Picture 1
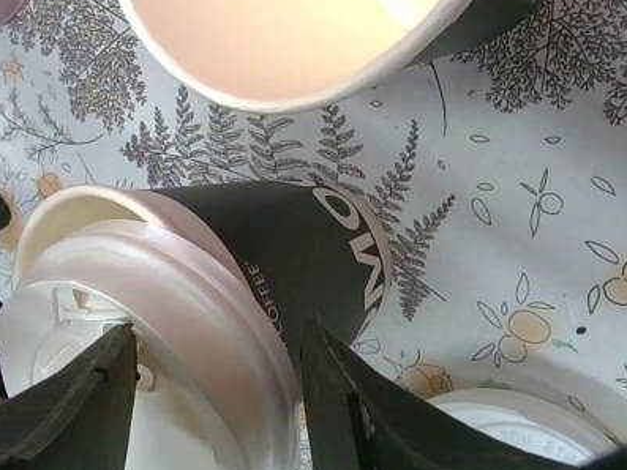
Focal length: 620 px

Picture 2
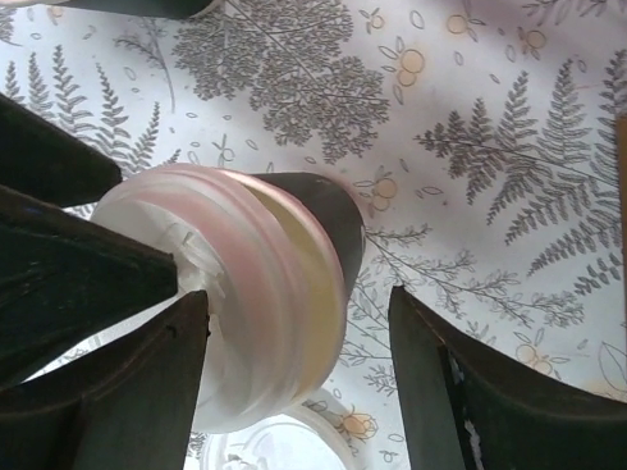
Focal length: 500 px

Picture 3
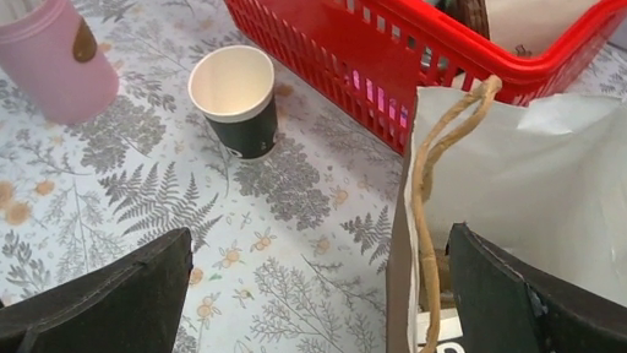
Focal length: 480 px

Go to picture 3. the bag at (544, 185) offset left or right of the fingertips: Right: 140 mm.
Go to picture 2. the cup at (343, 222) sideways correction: Right: 20 mm.
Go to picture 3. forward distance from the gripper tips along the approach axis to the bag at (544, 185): 110 mm.
